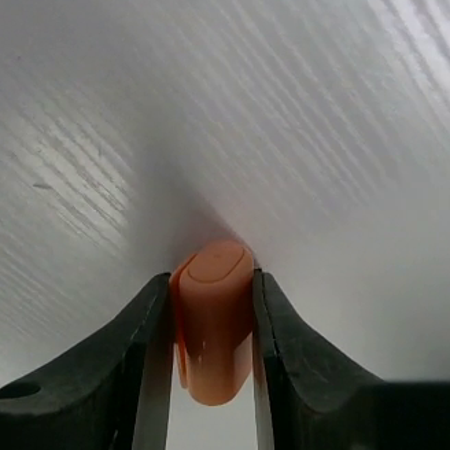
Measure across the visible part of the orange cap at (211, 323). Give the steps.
Physical size ≈ 4.5 cm
Endpoints: (211, 243), (211, 405)
Size in the image = 405 - 243 = 162 px
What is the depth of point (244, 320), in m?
0.140
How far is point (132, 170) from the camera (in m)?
0.142
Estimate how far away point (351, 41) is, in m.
0.129
